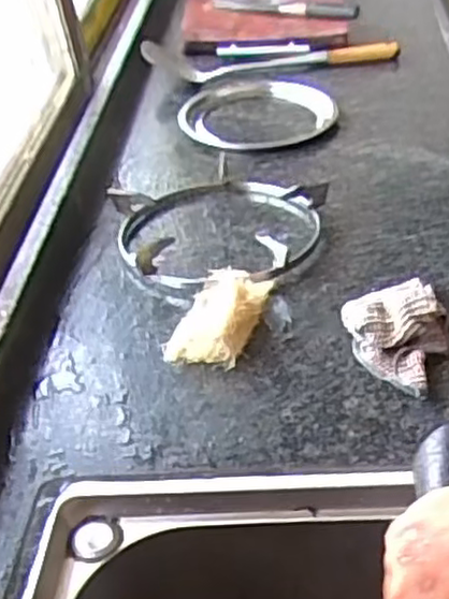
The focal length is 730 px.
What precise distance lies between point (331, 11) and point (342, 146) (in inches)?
18.10

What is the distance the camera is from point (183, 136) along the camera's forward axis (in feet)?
3.73

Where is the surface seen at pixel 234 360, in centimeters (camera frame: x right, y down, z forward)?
(1.0, 5.7, 67.7)

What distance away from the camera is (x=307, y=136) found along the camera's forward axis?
1077 mm

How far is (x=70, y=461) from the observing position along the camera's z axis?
61.1 cm

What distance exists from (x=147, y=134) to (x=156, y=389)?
0.56 meters

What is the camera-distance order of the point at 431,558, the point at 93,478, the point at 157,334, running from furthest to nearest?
the point at 157,334 > the point at 93,478 > the point at 431,558

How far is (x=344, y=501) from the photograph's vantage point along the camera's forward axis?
1.822 feet

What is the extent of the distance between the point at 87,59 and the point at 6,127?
223 mm

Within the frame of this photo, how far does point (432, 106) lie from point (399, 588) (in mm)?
958

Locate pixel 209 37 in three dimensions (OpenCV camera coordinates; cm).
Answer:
(-1.3, -42.8, 138.9)

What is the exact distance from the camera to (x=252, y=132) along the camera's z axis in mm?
1104

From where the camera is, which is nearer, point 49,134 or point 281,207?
point 281,207

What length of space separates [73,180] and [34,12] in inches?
11.07

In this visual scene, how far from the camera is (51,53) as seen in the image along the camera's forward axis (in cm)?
113.1

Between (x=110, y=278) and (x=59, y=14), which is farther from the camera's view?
(x=59, y=14)

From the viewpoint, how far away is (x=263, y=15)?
1457 mm

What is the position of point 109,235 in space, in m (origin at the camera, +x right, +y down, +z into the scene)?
(-0.128, -0.065, 0.907)

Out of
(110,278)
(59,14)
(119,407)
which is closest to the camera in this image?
(119,407)

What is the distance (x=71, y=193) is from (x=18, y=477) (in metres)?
0.42

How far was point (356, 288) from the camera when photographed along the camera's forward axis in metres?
0.76

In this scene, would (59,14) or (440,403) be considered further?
(59,14)

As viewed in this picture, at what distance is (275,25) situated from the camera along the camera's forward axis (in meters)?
1.40
